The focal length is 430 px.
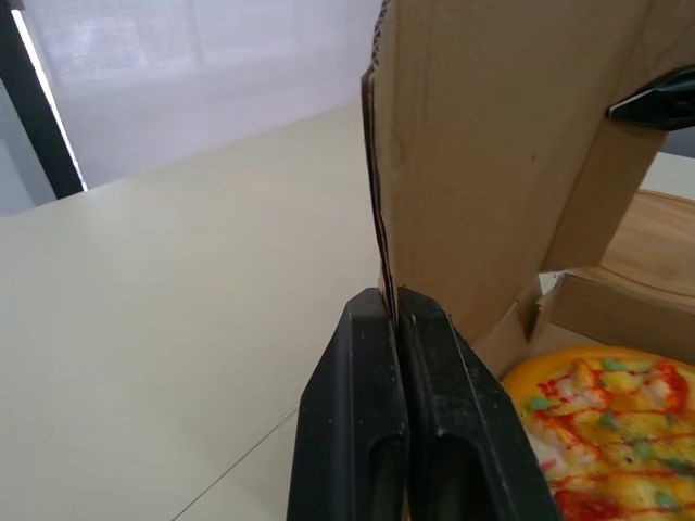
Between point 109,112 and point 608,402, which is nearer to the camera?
point 608,402

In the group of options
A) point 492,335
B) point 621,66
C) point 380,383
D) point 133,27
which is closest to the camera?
point 380,383

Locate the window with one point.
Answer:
(164, 65)

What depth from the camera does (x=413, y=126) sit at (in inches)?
3.42

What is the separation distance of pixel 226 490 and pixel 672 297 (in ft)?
0.944

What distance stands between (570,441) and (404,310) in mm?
179

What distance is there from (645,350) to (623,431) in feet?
0.266

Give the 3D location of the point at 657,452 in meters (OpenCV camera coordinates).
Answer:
(0.149, 0.092, 0.205)

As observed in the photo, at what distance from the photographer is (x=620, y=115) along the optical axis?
21.0 centimetres

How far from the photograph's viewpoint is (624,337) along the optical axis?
276 mm

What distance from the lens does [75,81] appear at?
640 mm

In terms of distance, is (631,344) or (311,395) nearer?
(311,395)

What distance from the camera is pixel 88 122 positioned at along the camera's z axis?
2.210 feet

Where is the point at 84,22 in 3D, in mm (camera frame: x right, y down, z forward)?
(-386, -349, 617)

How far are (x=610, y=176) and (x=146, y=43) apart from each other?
0.730 metres

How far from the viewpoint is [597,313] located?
0.280 metres

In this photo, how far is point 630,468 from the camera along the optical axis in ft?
0.654

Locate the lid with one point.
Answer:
(489, 142)

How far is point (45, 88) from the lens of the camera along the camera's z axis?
23.91 inches
